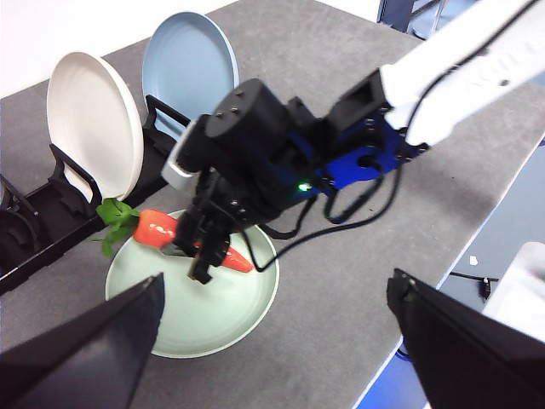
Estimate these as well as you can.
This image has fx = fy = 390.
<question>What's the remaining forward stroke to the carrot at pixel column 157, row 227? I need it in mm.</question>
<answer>approximately 313 mm</answer>
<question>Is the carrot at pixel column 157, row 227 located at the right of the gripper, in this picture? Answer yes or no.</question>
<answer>no</answer>
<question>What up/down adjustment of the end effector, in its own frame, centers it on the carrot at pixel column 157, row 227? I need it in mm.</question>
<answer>117 mm down</answer>
